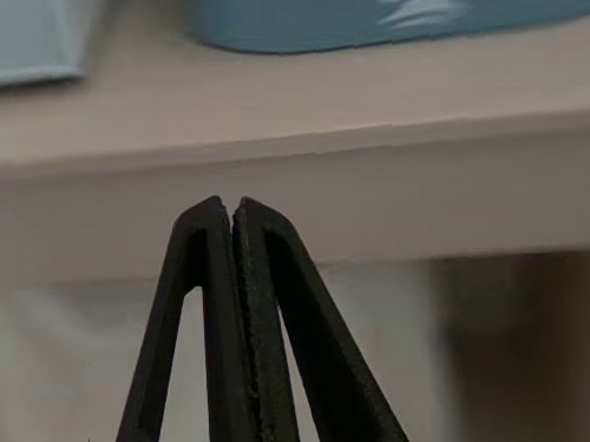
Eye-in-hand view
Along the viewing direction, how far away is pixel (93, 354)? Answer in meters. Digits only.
0.685
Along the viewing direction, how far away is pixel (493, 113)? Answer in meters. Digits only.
0.468
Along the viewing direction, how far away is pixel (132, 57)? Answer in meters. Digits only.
0.577
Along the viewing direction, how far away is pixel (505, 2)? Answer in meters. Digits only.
0.559
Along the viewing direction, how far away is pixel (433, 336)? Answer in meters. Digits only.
0.751
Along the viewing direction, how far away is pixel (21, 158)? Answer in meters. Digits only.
0.458
